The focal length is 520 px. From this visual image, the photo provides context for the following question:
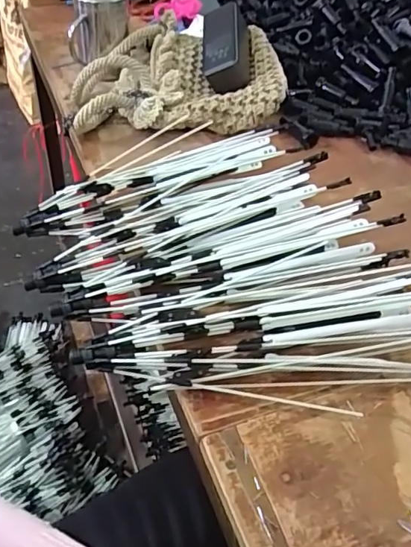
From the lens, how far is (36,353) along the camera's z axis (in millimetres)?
1074

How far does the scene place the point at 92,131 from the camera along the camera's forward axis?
67.9cm

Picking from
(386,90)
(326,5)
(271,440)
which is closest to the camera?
(271,440)

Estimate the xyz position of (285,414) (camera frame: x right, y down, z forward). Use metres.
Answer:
(0.063, 0.112, 0.424)

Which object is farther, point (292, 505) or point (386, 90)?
point (386, 90)

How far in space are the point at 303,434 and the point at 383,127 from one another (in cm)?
46.2

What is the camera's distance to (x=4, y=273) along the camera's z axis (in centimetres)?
143.1

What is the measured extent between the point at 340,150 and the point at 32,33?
21.67 inches

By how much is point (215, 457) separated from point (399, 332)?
17.9 centimetres

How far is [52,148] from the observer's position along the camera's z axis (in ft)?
3.71

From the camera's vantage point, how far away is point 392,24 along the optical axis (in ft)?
2.52

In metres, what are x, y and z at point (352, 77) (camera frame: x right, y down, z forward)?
(0.209, -0.280, 0.744)

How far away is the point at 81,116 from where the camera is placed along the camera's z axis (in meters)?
0.64

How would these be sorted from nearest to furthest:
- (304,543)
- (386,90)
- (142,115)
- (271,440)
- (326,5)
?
(304,543), (271,440), (142,115), (386,90), (326,5)

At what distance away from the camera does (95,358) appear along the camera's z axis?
0.41 metres

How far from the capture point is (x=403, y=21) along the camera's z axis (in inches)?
30.10

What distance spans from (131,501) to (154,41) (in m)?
0.62

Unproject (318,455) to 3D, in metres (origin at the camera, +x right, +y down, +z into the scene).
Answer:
(0.085, 0.137, 0.404)

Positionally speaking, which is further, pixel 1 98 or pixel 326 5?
pixel 1 98

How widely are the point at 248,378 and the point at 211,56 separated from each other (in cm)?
47.4

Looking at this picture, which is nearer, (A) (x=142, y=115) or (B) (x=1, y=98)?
(A) (x=142, y=115)

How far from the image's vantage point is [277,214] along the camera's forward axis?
0.52 metres

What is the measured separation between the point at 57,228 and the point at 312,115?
0.39 meters
